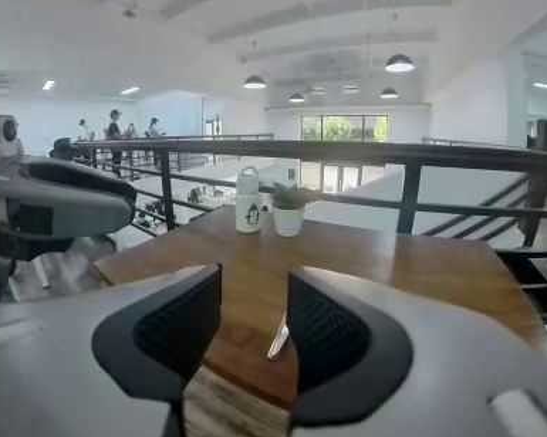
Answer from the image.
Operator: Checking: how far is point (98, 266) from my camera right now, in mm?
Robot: 471 millimetres
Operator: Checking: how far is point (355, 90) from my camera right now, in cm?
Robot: 516.5 centimetres
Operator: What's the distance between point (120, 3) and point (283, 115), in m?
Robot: 4.793 metres
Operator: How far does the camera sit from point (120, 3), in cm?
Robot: 186.9 centimetres
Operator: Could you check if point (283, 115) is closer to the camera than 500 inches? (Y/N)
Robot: Y
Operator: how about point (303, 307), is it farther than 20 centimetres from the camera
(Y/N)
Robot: N
